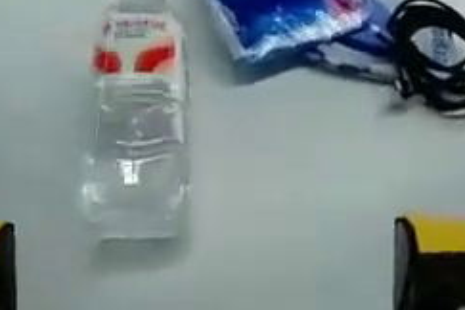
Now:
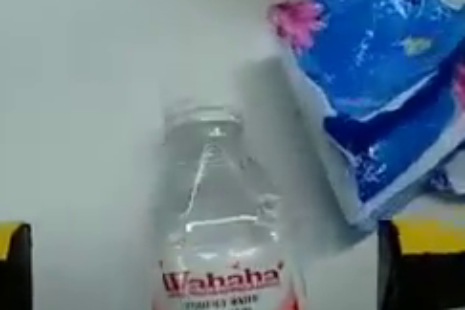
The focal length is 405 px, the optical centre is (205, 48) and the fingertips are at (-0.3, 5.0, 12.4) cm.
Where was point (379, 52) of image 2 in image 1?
out of view
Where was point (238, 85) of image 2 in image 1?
[172, 1]
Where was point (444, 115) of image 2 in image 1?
[317, 15]
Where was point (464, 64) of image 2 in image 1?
out of view
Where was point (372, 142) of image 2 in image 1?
[252, 15]
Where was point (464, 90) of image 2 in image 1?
[337, 5]
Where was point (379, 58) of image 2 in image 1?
out of view
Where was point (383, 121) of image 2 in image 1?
out of view
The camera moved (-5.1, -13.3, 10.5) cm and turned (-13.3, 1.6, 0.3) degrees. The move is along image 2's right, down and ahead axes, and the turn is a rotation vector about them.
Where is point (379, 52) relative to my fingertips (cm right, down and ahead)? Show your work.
In image 1: out of view, so can't triangulate
Estimated depth ≈ 17.7 cm
Right of the camera ≈ 8.1 cm
Down from the camera ≈ 0.2 cm
From the fingertips = (right, down, depth) - fingertips = (8.1, 0.2, 17.7) - (-0.3, 5.0, 12.4) = (8.4, -4.8, 5.3) cm
Between the fingers? no
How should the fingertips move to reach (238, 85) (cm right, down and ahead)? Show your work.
In image 1: (172, 1)
Lens distortion: small
Without the rotation = (172, 1) rotated by (13.3, -1.6, -0.3) degrees = (158, -99)
Shift in y = -99 - 85 = -184 px
Pixels from centre = -99 - 48 = -147 px
Depth = (focal length × move down - pixels from centre × move ahead) / shift = (405 × (-13.3) - (-147) × 10.5) / (-184) = (-5386.5 - (-1543.5)) / (-184) = -3843 / (-184) = 20.9 cm
Right of the camera = (x - centre x) × depth / focal length = (238 - 205) × 20.9 / 405 = 1.7 cm
Down from the camera = (y - centre y) × depth / focal length = (85 - 48) × 20.9 / 405 = 1.9 cm
From the fingertips = (right, down, depth) - fingertips = (1.7, 1.9, 20.9) - (-0.3, 5.0, 12.4) = (2.0, -3.1, 8.5) cm
Between the fingers? no
